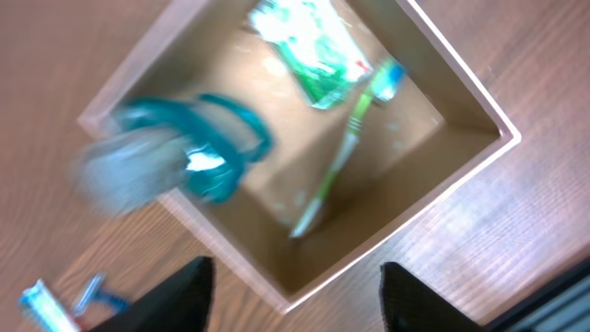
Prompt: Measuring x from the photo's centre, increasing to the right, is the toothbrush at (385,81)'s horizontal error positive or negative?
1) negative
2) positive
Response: 2)

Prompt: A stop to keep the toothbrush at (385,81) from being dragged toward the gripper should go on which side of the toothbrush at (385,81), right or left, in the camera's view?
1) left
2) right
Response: 1)

